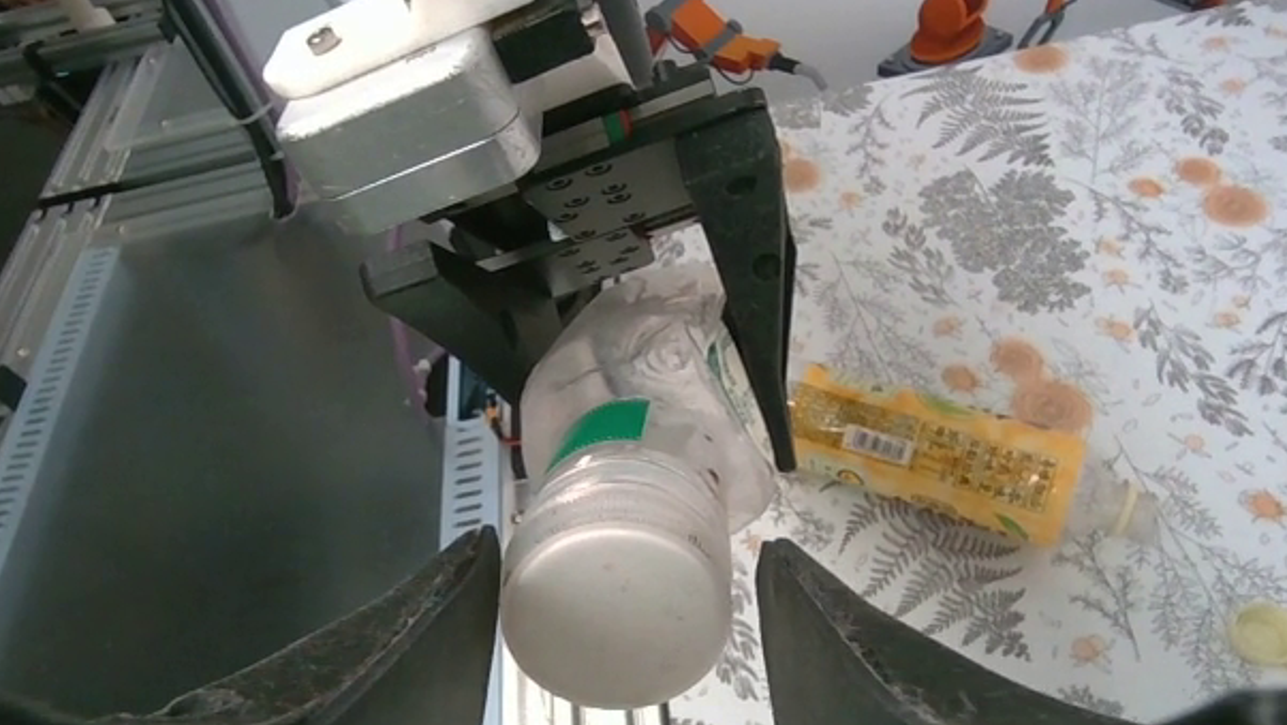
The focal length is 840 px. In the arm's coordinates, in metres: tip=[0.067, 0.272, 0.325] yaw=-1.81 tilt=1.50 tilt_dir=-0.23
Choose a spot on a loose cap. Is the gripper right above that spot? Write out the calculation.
Loose cap: at (1266, 629)
Going straight down, the gripper lands at: (627, 553)
Error right in the picture ≈ 0.267 m
Error up in the picture ≈ 0.099 m, after correcting for the viewing angle (in raw pixels, the point is below the landing spot)
Picture right, in the arm's axes = (cos(yaw), sin(yaw)) = (cos(-1.81), sin(-1.81)) = (-0.237, -0.972)
Picture up, in the arm's axes = (-sin(yaw), cos(yaw)) = (0.972, -0.237)
Move = error right × picture right + error up × picture up = 0.267 × (-0.237, -0.972) + 0.099 × (0.972, -0.237) = (0.033, -0.283) m
Target = tip + move = (0.067, 0.272) + (0.033, -0.283) = (0.100, -0.011) m
Distance to move = √(0.033² + (-0.283)²) = 0.285 m
Lined up (within 0.02 m)? 0.285 ≥ 0.02, so no
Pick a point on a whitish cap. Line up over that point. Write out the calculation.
Whitish cap: at (610, 616)
Going straight down, the gripper lands at: (627, 553)
Error right in the picture ≈ -0.002 m
Error up in the picture ≈ -0.014 m
Picture right, in the arm's axes = (cos(yaw), sin(yaw)) = (cos(-1.81), sin(-1.81)) = (-0.237, -0.972)
Picture up, in the arm's axes = (-sin(yaw), cos(yaw)) = (0.972, -0.237)
Move = error right × picture right + error up × picture up = -0.002 × (-0.237, -0.972) + (-0.014) × (0.972, -0.237) = (-0.013, 0.005) m
Target = tip + move = (0.067, 0.272) + (-0.013, 0.005) = (0.054, 0.277) m
Distance to move = √((-0.013)² + 0.005²) = 0.014 m
Lined up before the move (within 0.02 m)? 0.014 < 0.02, so yes
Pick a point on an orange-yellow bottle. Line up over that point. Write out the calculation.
Orange-yellow bottle: at (939, 450)
Going straight down, the gripper lands at: (627, 553)
Error right in the picture ≈ 0.119 m
Error up in the picture ≈ 0.187 m
Picture right, in the arm's axes = (cos(yaw), sin(yaw)) = (cos(-1.81), sin(-1.81)) = (-0.237, -0.972)
Picture up, in the arm's axes = (-sin(yaw), cos(yaw)) = (0.972, -0.237)
Move = error right × picture right + error up × picture up = 0.119 × (-0.237, -0.972) + 0.187 × (0.972, -0.237) = (0.154, -0.160) m
Target = tip + move = (0.067, 0.272) + (0.154, -0.160) = (0.221, 0.112) m
Distance to move = √(0.154² + (-0.160)²) = 0.222 m
Lined up before the move (within 0.02 m)? 0.222 ≥ 0.02, so no
